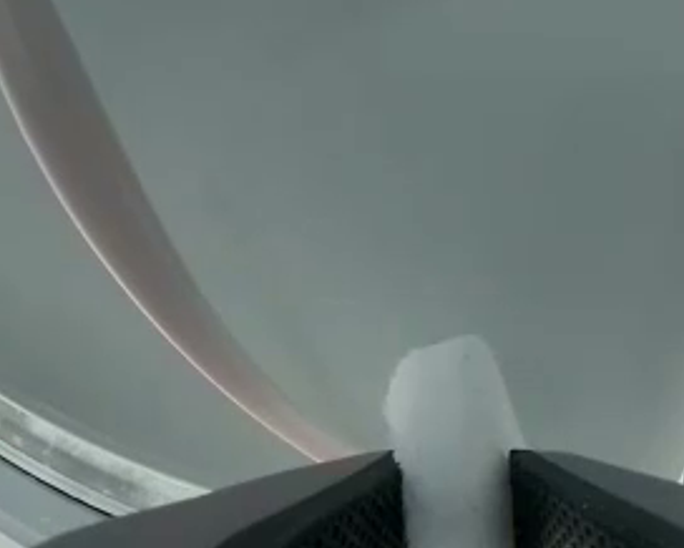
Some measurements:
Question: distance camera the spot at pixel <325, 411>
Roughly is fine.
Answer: approximately 249 millimeters

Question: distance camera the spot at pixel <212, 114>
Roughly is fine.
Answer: approximately 230 millimeters

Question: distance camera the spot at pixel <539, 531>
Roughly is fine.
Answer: approximately 72 millimeters

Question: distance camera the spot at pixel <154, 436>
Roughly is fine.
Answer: approximately 260 millimeters

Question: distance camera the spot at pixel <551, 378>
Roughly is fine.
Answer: approximately 232 millimeters

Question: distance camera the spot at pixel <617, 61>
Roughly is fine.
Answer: approximately 199 millimeters

